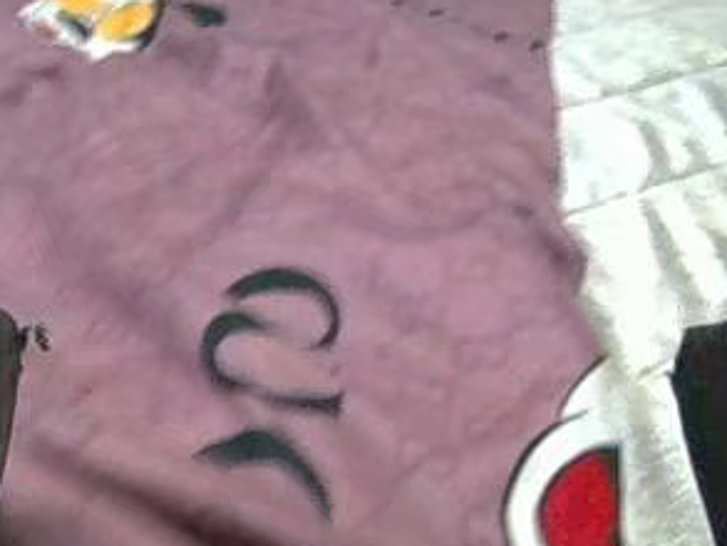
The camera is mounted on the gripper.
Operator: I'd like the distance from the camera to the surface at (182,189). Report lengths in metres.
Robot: 0.385 metres
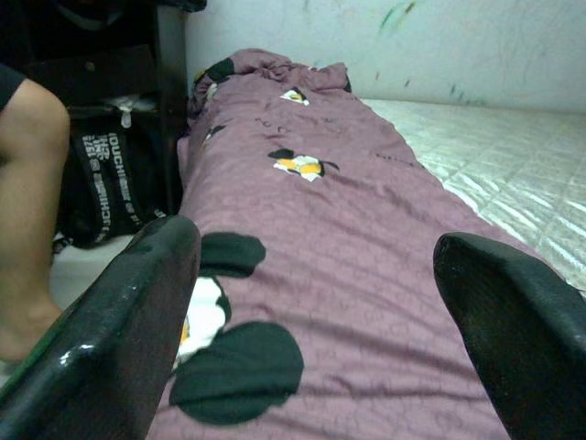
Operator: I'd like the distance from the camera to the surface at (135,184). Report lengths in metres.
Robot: 1.040 metres
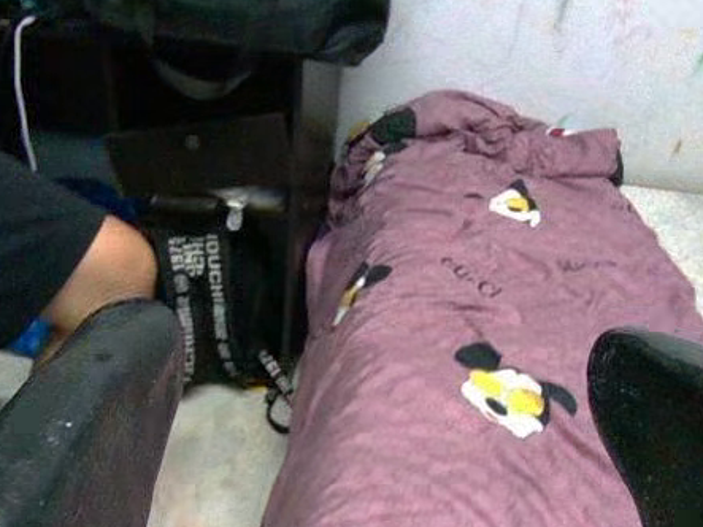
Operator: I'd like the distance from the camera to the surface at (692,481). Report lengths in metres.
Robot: 0.075 metres
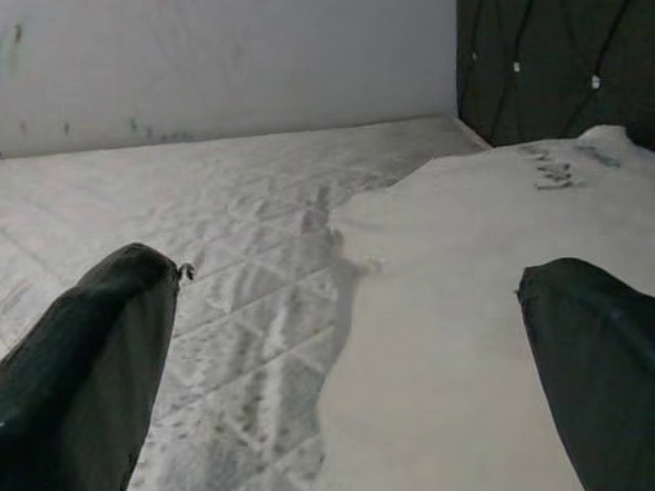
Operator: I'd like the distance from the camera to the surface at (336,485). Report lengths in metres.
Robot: 0.245 metres
